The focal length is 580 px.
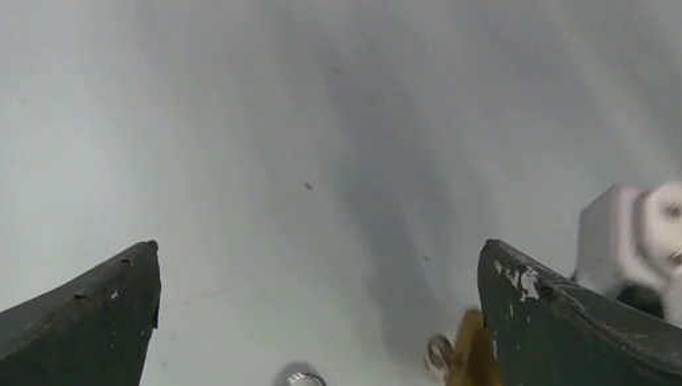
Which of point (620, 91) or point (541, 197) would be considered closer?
point (541, 197)

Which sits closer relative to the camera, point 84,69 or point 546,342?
point 546,342

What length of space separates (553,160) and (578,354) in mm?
428

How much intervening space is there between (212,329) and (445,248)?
0.18 meters

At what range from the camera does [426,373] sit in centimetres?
37.4

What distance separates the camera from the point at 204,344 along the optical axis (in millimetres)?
331

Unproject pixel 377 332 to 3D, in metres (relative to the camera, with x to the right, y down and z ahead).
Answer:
(0.023, 0.090, 0.373)

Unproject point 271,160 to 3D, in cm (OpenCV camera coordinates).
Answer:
(-4.9, -2.3, 39.4)

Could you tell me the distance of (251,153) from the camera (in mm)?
391

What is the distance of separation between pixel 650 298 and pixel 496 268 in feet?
0.29

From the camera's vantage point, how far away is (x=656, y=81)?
1.935 ft

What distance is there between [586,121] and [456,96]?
13.6cm

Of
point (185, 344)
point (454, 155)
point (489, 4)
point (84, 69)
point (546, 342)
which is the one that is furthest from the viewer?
point (489, 4)

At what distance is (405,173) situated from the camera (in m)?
0.43

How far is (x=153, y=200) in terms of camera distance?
0.35 metres

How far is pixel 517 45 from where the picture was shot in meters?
0.53

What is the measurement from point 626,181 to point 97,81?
0.44 metres

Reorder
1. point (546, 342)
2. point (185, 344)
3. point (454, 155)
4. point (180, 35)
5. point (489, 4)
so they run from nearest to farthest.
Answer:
point (546, 342), point (185, 344), point (180, 35), point (454, 155), point (489, 4)

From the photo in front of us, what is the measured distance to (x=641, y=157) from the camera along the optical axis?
0.53 m

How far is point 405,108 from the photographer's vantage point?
1.494ft

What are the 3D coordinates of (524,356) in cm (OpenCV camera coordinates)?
(3.7, 3.3, 11.6)

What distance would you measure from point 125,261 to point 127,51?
11.95 inches

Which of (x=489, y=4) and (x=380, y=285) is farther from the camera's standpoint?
(x=489, y=4)
